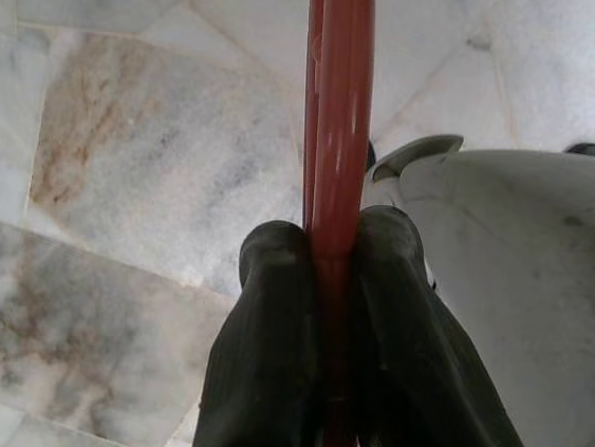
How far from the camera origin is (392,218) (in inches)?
3.30

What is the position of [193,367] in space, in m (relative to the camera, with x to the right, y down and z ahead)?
(-0.170, 0.236, 0.695)

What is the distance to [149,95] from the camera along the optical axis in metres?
0.592

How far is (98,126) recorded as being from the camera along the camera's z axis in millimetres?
609

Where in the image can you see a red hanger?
[340,122]

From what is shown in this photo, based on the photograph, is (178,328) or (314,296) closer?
(314,296)

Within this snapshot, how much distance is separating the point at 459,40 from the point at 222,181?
36.8cm

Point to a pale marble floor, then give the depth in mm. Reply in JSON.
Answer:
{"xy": [143, 144], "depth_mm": 613}

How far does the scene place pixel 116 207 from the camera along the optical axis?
0.646 metres

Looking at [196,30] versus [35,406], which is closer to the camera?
[196,30]

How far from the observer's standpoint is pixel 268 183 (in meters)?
0.605

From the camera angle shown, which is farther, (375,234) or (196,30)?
(196,30)

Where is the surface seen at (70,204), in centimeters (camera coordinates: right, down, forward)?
(-35.3, -2.9, 65.1)

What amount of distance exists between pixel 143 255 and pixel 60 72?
290 millimetres

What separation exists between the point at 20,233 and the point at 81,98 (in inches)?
9.67

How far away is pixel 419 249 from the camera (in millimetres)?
78

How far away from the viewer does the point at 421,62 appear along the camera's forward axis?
0.551m

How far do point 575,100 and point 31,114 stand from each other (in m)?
0.761

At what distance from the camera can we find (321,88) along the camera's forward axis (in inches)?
2.86
